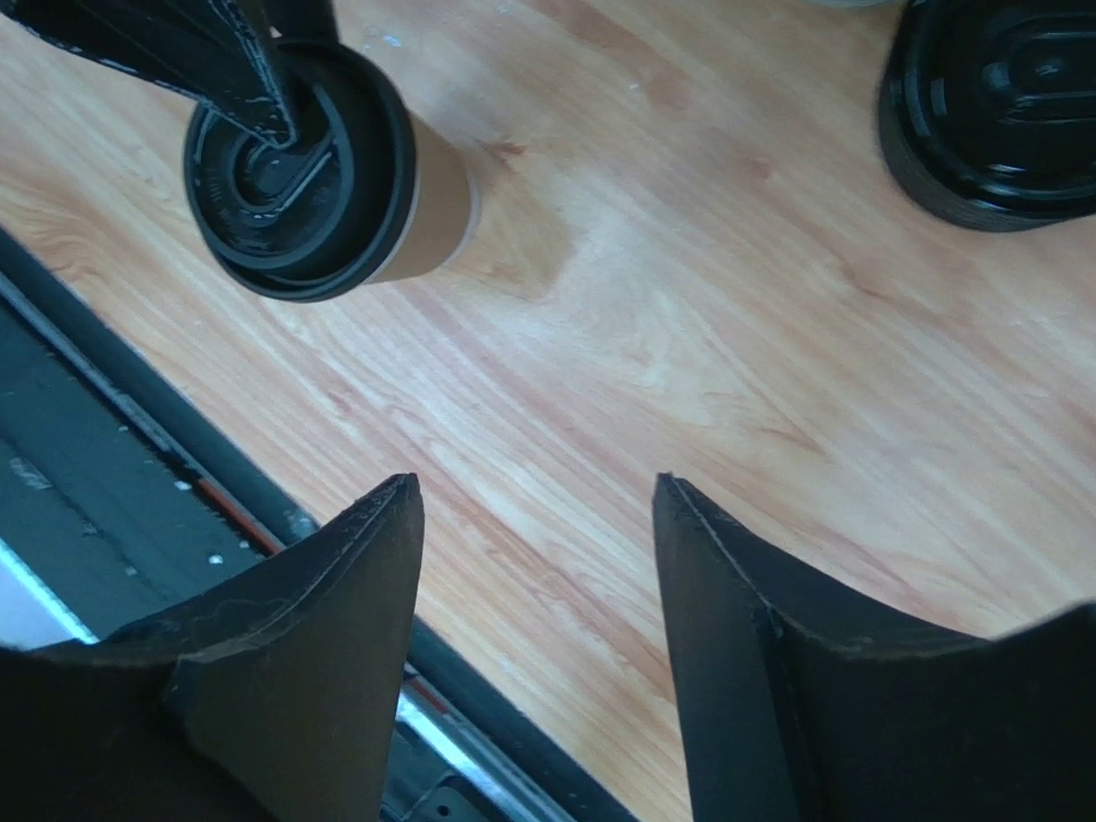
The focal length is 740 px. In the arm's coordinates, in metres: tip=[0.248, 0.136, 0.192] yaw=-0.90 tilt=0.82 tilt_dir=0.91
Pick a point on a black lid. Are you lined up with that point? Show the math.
Black lid: at (301, 207)
Spot straight below the gripper: (643, 412)
Gap right in the image: about -0.098 m
Gap up in the image: about 0.076 m
Image right, in the arm's axes = (cos(yaw), sin(yaw)) = (cos(-0.90), sin(-0.90)) = (0.622, -0.783)
Image up, in the arm's axes = (-sin(yaw), cos(yaw)) = (0.783, 0.622)
Move = gap right * image right + gap up * image up = -0.098 * (0.622, -0.783) + 0.076 * (0.783, 0.622) = (-0.001, 0.124) m
New position = tip + move = (0.248, 0.136) + (-0.001, 0.124) = (0.247, 0.260) m
Distance to move = sqrt((-0.001)^2 + 0.124^2) = 0.124 m
Lined up (within 0.02 m)? 0.124 >= 0.02, so no
